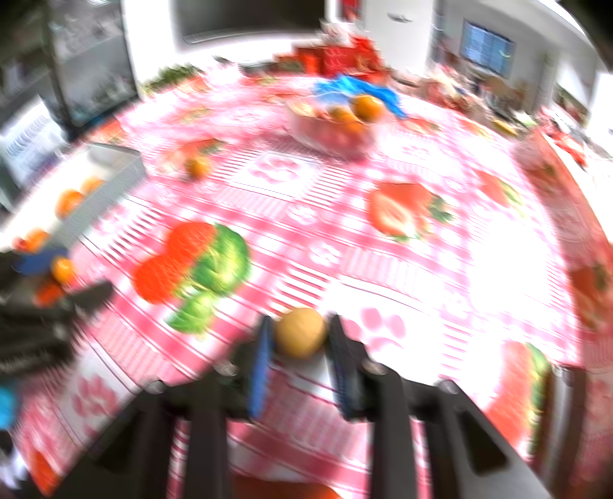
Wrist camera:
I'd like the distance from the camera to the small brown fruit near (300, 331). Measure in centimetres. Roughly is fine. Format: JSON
{"estimate_cm": 10}
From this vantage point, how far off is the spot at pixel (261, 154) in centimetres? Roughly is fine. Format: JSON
{"estimate_cm": 25}
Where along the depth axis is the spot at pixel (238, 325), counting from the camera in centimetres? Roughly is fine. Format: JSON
{"estimate_cm": 13}
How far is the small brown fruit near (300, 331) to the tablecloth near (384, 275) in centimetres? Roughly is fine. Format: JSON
{"estimate_cm": 7}
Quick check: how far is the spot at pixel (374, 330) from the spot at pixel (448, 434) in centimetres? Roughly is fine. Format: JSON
{"estimate_cm": 9}
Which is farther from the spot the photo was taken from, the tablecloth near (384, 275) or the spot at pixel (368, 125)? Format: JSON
{"estimate": "spot at pixel (368, 125)"}
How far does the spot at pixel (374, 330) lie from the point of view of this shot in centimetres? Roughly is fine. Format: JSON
{"estimate_cm": 13}
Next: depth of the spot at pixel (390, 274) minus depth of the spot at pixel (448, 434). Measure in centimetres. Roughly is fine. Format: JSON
{"estimate_cm": 11}
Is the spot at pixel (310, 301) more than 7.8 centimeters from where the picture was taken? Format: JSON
{"estimate": true}
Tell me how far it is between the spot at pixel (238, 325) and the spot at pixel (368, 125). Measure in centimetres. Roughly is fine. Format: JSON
{"estimate_cm": 19}
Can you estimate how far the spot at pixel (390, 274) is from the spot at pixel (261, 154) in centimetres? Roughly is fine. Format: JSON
{"estimate_cm": 18}
